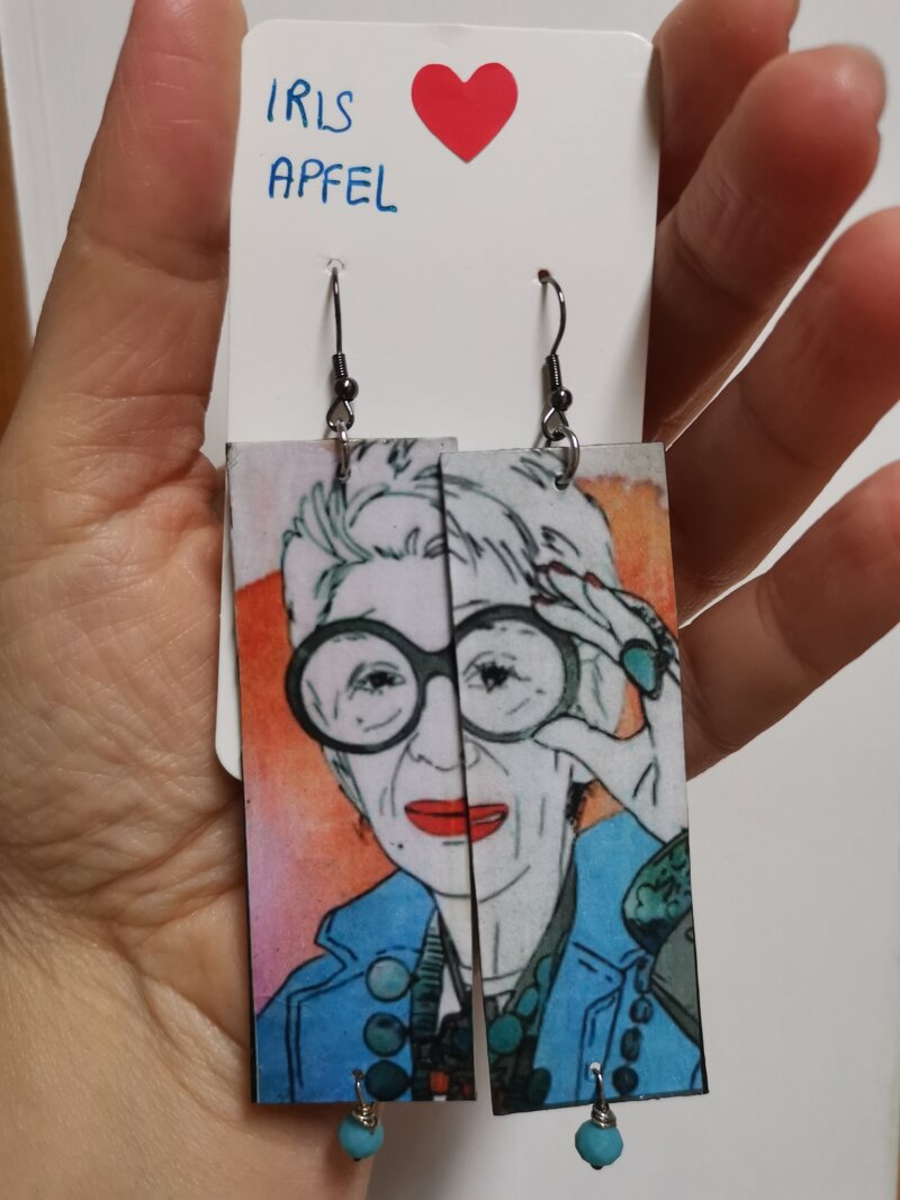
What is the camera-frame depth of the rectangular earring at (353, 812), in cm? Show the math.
Edges: (357, 443), (382, 1102)
Real span across the view ~ 7.9 cm
Span in the image = sqrt((382 - 357)**2 + (1102 - 443)**2) = 659 px
Focal length ~ 940 px
Depth = focal length * real span / span in the image = 940 * 7.9 / 659 = 11.3 cm
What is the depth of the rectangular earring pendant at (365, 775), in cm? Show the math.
Edges: (322, 442), (348, 1104)
Real span across the view ~ 7.9 cm
Span in the image = sqrt((348 - 322)**2 + (1104 - 442)**2) = 663 px
Depth = focal length * real span / span in the image = 940 * 7.9 / 663 = 11.2 cm
